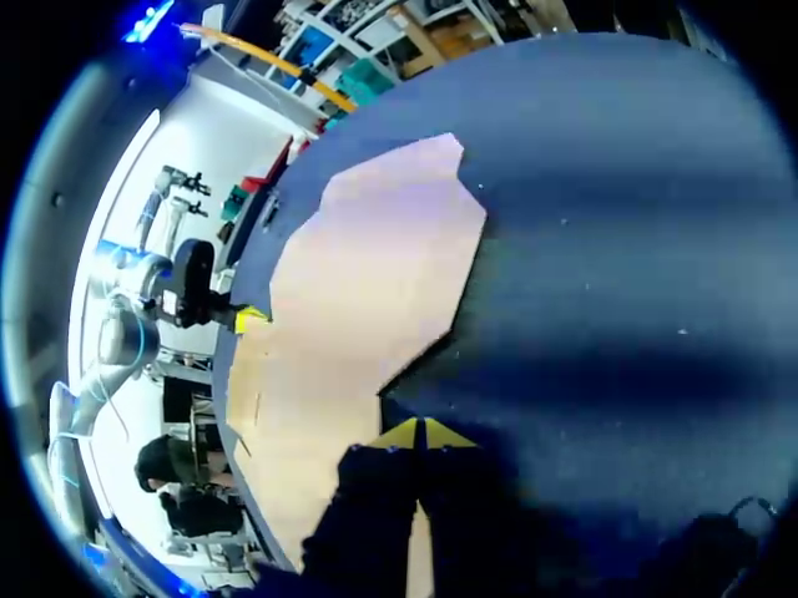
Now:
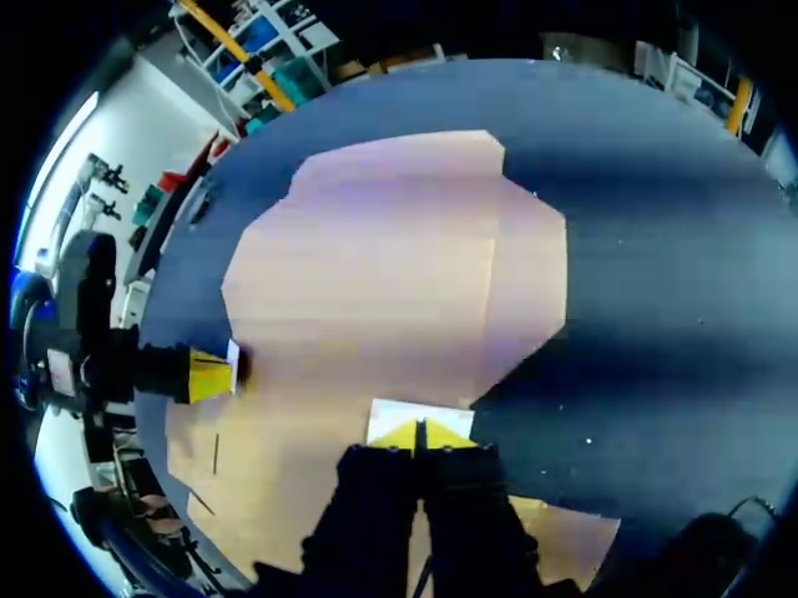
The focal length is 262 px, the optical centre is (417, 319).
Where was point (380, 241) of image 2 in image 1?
[360, 250]
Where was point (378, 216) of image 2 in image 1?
[363, 229]
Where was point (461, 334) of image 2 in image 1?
[390, 329]
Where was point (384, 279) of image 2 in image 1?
[356, 282]
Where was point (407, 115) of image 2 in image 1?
[406, 125]
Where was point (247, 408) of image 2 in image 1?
[278, 374]
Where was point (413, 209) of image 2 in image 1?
[384, 222]
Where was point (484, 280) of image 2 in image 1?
[413, 283]
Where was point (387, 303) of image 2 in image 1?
[354, 301]
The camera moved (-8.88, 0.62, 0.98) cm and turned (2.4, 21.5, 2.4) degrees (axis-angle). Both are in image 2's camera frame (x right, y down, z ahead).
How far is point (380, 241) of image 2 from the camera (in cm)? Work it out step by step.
Same point in image 1: (360, 250)
Lens distortion: small
Without the rotation = (360, 250) rotated by (-2.4, -21.5, -2.4) degrees = (240, 256)
Disparity in x = 240 - 380 = -140 px
Pixels from centre = 240 - 417 = -177 px
Depth = (focal length * move right - pixels from centre * move ahead) / disparity = (262 * (-8.88) - (-177) * 0.98) / (-140) = (-2326.56 - (-173.46)) / (-140) = -2153.1 / (-140) = 15.4 cm
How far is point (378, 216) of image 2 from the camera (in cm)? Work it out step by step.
Same point in image 1: (363, 229)
Lens distortion: small
Without the rotation = (363, 229) rotated by (-2.4, -21.5, -2.4) degrees = (243, 232)
Disparity in x = 243 - 378 = -135 px
Pixels from centre = 243 - 417 = -174 px
Depth = (focal length * move right - pixels from centre * move ahead) / disparity = (262 * (-8.88) - (-174) * 0.98) / (-135) = (-2326.56 - (-170.52)) / (-135) = -2156.04 / (-135) = 16.0 cm
